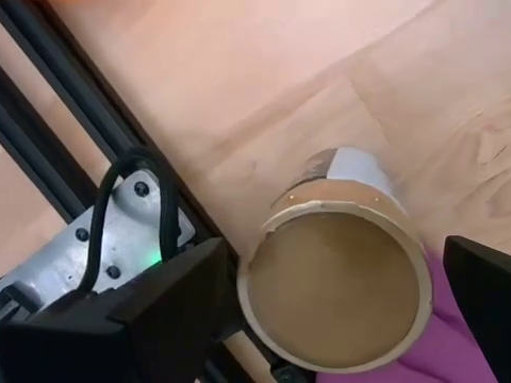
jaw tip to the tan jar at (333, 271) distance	7 mm.
